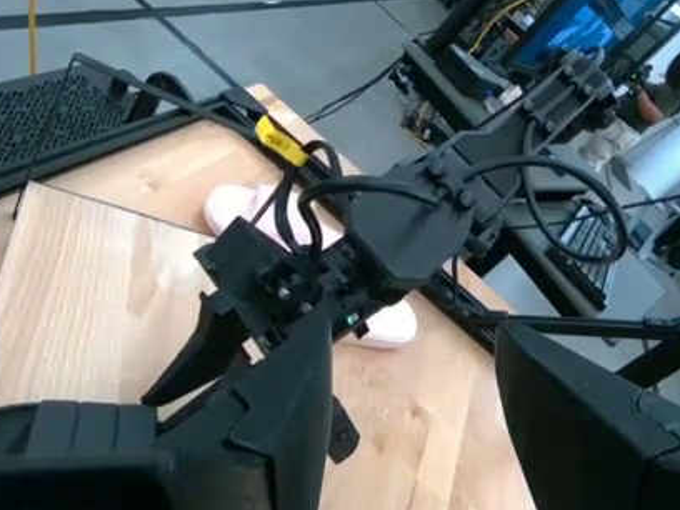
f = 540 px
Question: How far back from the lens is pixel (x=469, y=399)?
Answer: 0.716 metres

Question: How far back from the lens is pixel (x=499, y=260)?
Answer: 1.076 metres

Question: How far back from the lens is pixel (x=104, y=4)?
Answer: 2.537 metres

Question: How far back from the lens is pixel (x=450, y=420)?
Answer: 0.666 metres

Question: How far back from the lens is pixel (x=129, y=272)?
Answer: 0.508 metres

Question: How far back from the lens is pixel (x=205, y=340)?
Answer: 0.354 metres

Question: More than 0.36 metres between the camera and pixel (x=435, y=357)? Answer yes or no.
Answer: Yes

